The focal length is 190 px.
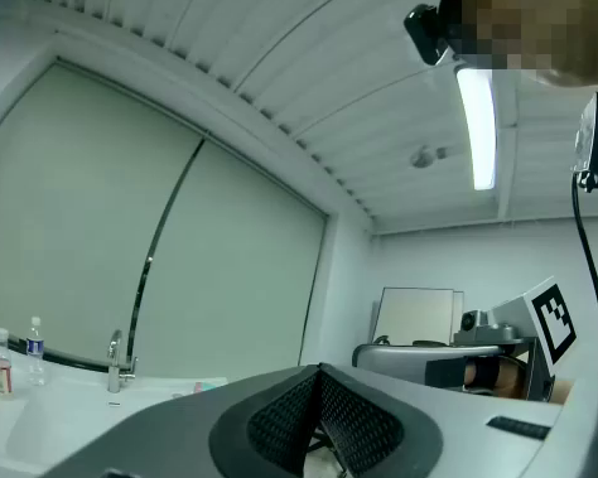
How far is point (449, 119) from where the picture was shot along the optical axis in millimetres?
1270

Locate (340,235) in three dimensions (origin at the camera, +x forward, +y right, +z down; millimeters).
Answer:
(2592, 561, -59)

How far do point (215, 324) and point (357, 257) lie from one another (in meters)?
2.166

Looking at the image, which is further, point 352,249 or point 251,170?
point 352,249

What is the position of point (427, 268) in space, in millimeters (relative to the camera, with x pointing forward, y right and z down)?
(2405, 1855, 374)

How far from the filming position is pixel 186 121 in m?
1.534

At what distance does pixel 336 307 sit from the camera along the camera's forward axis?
238.3 centimetres

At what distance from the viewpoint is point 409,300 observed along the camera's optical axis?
7.025 feet

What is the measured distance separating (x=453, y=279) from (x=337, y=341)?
1822 mm

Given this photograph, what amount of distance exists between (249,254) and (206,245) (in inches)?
16.92

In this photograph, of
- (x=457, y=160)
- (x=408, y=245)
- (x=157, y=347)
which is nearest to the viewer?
(x=157, y=347)

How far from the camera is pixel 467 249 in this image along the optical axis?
2097 mm

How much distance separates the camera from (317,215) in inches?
104.06

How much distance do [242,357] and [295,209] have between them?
178.0 cm

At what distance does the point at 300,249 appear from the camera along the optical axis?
2358 millimetres

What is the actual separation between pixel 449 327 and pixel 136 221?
125.20 inches

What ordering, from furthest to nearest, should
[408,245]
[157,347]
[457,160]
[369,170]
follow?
[408,245], [369,170], [457,160], [157,347]

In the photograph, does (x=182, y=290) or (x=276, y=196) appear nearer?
(x=182, y=290)

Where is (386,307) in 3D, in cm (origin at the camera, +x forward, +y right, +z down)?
(229.7, 118.4, 89.9)

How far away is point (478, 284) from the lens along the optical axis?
5.891 ft

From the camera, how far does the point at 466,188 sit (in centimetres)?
187.5

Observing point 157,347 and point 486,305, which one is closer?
point 157,347

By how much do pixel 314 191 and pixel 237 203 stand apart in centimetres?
94.0
